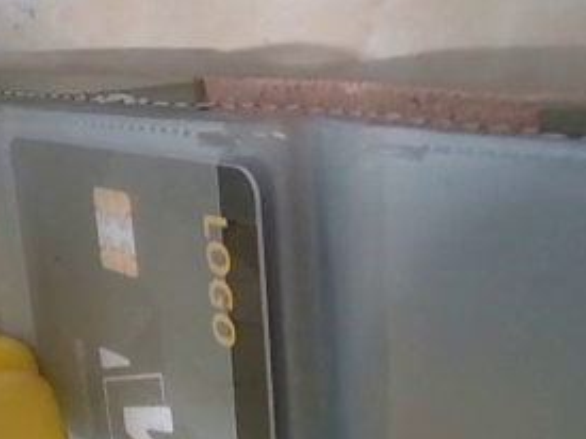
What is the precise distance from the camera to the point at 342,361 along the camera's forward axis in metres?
0.090

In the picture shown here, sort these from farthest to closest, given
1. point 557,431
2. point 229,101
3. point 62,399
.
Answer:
point 62,399 > point 229,101 > point 557,431

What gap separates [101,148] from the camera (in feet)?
0.350

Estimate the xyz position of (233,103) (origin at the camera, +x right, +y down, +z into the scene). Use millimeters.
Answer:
(-7, -14, 102)

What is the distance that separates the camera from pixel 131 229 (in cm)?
10.5

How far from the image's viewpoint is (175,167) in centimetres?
9.7

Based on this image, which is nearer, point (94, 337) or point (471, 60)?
point (471, 60)

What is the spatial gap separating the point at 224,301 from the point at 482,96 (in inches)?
1.44

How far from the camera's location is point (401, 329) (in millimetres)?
84

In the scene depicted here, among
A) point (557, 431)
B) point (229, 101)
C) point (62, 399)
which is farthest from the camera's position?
point (62, 399)

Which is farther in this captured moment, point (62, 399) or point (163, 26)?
point (62, 399)

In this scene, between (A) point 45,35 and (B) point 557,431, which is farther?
(A) point 45,35

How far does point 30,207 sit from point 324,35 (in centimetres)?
5.5

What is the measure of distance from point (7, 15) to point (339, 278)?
0.071 meters

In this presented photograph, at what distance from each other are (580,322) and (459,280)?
0.012 m

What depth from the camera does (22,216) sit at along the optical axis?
0.124m

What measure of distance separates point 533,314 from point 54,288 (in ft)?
0.240

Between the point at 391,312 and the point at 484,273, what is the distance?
12 mm

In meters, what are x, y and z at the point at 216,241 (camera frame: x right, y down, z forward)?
(-0.009, 0.003, 0.095)

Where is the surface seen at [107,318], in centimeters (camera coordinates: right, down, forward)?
(-2.5, 1.3, 11.3)

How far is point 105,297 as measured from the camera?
4.42 inches

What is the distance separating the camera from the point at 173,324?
0.103 meters

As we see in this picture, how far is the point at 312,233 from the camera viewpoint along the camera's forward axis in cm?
8.9
